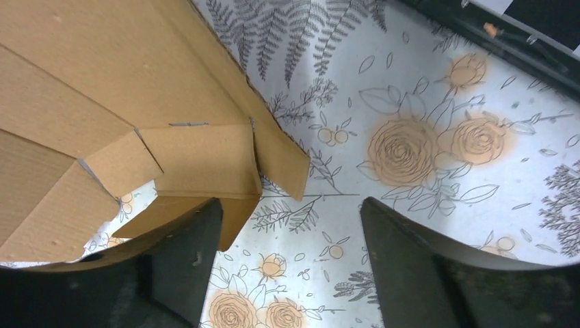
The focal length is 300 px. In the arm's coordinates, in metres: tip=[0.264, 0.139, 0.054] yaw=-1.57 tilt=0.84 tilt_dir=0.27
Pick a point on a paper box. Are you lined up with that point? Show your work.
Paper box: pixel (133, 108)
Spot straight below the gripper: (313, 189)
Offset right in the image ≈ -0.106 m
Offset up in the image ≈ 0.053 m
Image right, in the arm's axes = (cos(yaw), sin(yaw)) = (cos(-1.57), sin(-1.57)) = (0.001, -1.000)
Image up, in the arm's axes = (-sin(yaw), cos(yaw)) = (1.000, 0.001)
Move = offset right × image right + offset up × image up = -0.106 × (0.001, -1.000) + 0.053 × (1.000, 0.001) = (0.053, 0.106) m
New position = tip + move = (0.264, 0.139) + (0.053, 0.106) = (0.317, 0.245) m
Distance to move = √(0.053² + 0.106²) = 0.119 m
Lined up (within 0.02 m)? 0.119 ≥ 0.02, so no
